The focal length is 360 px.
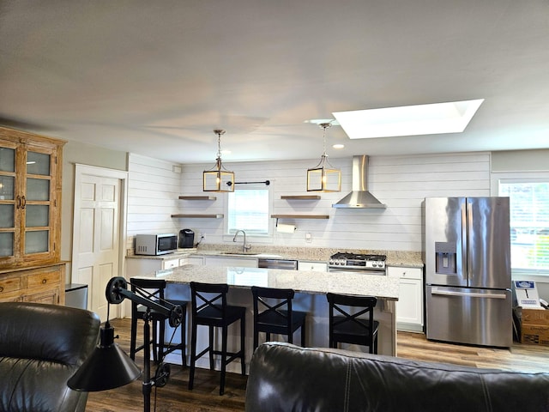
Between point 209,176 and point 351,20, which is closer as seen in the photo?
point 351,20

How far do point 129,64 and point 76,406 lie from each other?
1.86 metres

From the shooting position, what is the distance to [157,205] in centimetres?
621

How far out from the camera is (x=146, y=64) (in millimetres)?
2213

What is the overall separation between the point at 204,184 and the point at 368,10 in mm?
2727

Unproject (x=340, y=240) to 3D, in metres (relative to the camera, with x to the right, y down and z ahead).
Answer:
(1.06, 0.56, 5.80)

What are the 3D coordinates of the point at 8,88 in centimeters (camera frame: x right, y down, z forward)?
(-194, -85, 263)

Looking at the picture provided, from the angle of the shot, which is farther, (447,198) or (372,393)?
(447,198)

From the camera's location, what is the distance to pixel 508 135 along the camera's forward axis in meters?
4.02

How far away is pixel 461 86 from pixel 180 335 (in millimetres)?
3387

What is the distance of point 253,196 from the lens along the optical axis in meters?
6.38

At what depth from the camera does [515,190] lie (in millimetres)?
5043

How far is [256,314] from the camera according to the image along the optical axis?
10.2ft

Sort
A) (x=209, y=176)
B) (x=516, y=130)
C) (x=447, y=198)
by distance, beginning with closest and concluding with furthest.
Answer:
(x=516, y=130) → (x=447, y=198) → (x=209, y=176)

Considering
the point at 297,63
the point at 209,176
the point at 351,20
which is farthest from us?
the point at 209,176

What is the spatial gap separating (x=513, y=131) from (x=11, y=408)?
15.3ft

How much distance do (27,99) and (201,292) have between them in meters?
2.15

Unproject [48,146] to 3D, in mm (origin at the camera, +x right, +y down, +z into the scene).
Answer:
(-2348, -619, 3748)

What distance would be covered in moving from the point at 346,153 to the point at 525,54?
3.30 meters

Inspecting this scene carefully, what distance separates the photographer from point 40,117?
11.2 feet

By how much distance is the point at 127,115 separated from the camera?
132 inches

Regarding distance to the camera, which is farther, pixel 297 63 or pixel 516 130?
pixel 516 130

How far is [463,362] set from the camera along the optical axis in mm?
3896
